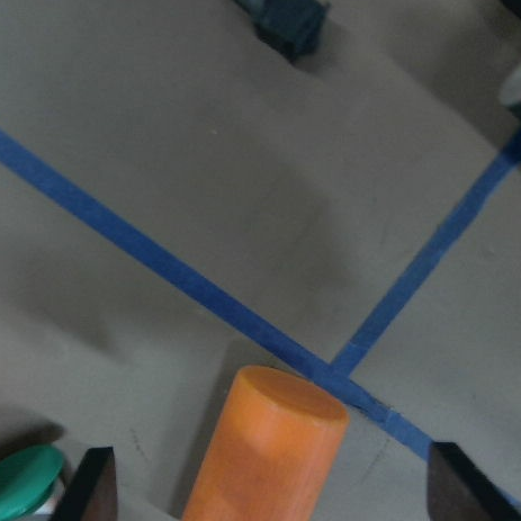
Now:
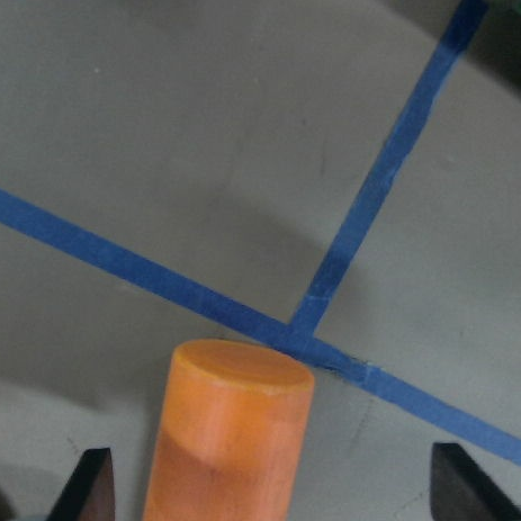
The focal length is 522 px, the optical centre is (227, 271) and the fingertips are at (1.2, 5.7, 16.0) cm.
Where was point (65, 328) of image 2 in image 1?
[147, 337]
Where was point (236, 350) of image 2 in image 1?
[286, 380]
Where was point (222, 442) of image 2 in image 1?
[269, 455]
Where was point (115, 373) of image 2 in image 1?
[181, 381]
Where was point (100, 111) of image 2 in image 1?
[210, 166]
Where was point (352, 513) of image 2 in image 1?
out of view
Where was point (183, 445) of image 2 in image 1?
[236, 450]
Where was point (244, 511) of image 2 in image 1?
[278, 515]
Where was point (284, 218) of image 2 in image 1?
[342, 276]
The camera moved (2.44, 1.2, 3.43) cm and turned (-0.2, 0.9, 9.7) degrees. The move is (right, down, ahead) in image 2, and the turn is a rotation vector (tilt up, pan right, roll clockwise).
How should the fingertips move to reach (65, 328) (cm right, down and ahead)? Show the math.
In image 1: (147, 337)
Lens distortion: small
Corrected for the turn = (147, 337) rotated by (0.2, -0.9, -9.7) degrees = (151, 349)
Disparity in x = 151 − 65 = 86 px
Pixels from centre = 151 − 227 = -76 px
Depth = (focal length × move right − pixels from centre × move ahead) ÷ disparity = (522 × 2.44 − (-76) × 3.43) ÷ 86 = (1273.68 − (-260.68)) ÷ 86 = 1534.36 ÷ 86 = 17.8 cm
Right of the camera = (x − centre x) × depth ÷ focal length = (65 − 227) × 17.8 ÷ 522 = -5.5 cm
Down from the camera = (y − centre y) × depth ÷ focal length = (328 − 271) × 17.8 ÷ 522 = 1.9 cm
From the fingertips = (right, down, depth) − fingertips = (-5.5, 1.9, 17.8) − (1.2, 5.7, 16.0) = (-6.7, -3.8, 1.8) cm
Would the fingertips close on that exact spot? no
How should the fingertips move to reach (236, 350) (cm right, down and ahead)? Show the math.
In image 1: (286, 380)
Lens distortion: small
Corrected for the turn = (286, 380) rotated by (0.2, -0.9, -9.7) degrees = (295, 367)
Disparity in x = 295 − 236 = 59 px
Pixels from centre = 295 − 227 = 68 px
Depth = (focal length × move right − pixels from centre × move ahead) ÷ disparity = (522 × 2.44 − 68 × 3.43) ÷ 59 = (1273.68 − 233.24) ÷ 59 = 1040.44 ÷ 59 = 17.6 cm
Right of the camera = (x − centre x) × depth ÷ focal length = (236 − 227) × 17.6 ÷ 522 = 0.3 cm
Down from the camera = (y − centre y) × depth ÷ focal length = (350 − 271) × 17.6 ÷ 522 = 2.7 cm
From the fingertips = (right, down, depth) − fingertips = (0.3, 2.7, 17.6) − (1.2, 5.7, 16.0) = (-0.9, -3.0, 1.6) cm
Would the fingertips close on that exact spot? no
